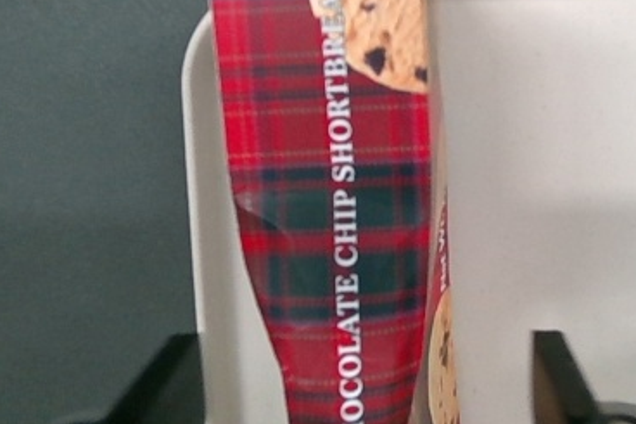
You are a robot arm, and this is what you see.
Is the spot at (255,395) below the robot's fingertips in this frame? Yes.
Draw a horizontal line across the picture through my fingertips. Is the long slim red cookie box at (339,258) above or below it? Above.
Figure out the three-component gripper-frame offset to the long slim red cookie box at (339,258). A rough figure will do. Left 0.00 m, up 0.03 m and back 0.04 m.
